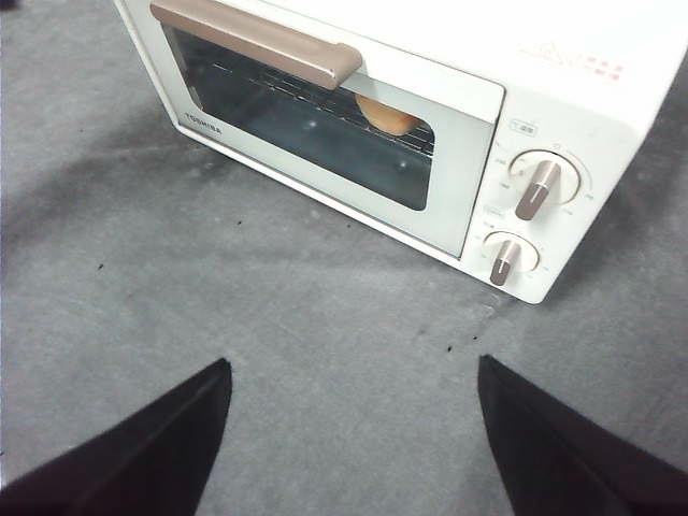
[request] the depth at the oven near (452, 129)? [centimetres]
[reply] 27.3 centimetres
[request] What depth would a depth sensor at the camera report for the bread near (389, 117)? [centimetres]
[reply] 33.4 centimetres
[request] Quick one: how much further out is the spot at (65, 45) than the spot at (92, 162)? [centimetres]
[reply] 10.4 centimetres
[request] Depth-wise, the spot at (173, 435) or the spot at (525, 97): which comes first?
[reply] the spot at (173, 435)
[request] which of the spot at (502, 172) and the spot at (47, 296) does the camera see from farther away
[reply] the spot at (47, 296)
